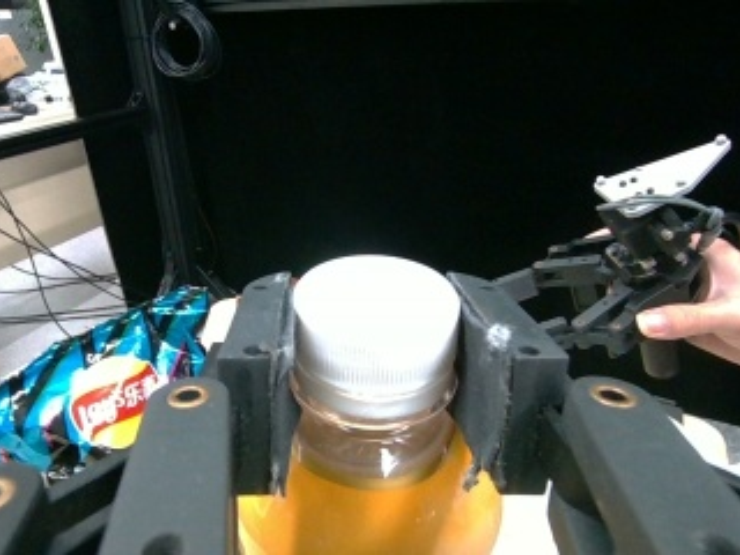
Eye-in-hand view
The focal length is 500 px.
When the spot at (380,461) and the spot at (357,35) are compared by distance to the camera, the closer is the spot at (380,461).
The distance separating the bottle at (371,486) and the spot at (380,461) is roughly 0.4 centimeters.
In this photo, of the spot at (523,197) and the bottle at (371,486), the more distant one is the spot at (523,197).
